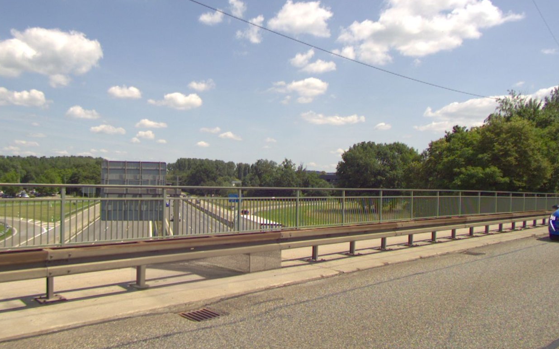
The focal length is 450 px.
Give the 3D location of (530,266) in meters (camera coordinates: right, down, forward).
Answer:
(4.88, 1.76, 9.64)

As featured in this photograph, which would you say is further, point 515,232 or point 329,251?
point 515,232

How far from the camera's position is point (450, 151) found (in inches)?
1765

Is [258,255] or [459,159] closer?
[258,255]

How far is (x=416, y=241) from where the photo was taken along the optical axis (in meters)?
12.6

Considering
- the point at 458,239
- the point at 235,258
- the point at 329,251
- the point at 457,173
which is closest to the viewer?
the point at 235,258

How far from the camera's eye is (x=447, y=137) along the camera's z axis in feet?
172

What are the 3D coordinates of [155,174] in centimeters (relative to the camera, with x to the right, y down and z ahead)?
(-912, 0, 3190)

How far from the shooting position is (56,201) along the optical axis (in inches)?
330

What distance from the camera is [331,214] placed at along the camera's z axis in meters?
15.2

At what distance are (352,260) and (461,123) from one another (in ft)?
155

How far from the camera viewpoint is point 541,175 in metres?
41.3

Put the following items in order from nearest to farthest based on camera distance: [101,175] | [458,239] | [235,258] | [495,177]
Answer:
[235,258] < [458,239] < [101,175] < [495,177]

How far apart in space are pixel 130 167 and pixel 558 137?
1762 inches

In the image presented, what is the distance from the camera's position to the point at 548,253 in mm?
11641

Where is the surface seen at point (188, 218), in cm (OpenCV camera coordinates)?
(-224, 104, 1079)

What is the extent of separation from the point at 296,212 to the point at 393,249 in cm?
368

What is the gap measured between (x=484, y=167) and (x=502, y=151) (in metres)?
1.96

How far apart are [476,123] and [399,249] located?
4679 cm

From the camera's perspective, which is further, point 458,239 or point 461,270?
point 458,239

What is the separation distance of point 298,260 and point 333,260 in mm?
719

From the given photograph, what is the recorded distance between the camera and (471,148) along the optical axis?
1673 inches

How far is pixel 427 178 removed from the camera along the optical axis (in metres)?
48.9
